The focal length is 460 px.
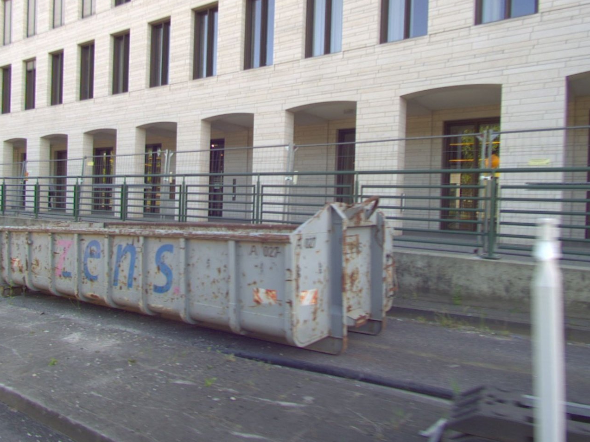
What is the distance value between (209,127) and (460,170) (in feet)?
37.5

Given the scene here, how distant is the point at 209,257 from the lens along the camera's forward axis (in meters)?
4.87

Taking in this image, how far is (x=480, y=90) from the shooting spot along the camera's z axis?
41.5ft

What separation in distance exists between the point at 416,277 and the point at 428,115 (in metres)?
9.27

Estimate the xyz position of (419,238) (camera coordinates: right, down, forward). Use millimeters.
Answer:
(1819, 246, 7207)

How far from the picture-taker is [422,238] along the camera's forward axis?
7.19 meters

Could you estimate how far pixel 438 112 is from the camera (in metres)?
14.9

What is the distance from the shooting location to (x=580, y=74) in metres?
10.7

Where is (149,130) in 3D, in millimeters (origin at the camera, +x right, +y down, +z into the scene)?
(-6244, -3772, 19164)

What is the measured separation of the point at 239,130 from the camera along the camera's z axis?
18.8 meters

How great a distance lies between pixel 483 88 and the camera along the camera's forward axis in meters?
12.5

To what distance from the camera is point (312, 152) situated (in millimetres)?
17207

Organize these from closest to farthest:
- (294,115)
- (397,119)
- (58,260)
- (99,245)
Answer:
(99,245) < (58,260) < (397,119) < (294,115)

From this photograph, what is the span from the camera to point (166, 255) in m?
5.33

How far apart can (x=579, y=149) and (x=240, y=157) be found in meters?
11.3

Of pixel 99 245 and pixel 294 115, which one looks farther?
pixel 294 115

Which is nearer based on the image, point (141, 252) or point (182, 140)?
point (141, 252)

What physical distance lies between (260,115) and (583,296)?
10.8 metres

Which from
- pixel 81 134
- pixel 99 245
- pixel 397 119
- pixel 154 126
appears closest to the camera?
pixel 99 245

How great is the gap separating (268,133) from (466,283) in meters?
9.35

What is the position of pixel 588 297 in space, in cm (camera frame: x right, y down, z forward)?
(346, 88, 605)

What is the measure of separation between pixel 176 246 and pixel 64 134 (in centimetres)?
1859

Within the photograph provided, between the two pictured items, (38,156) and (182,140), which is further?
(38,156)
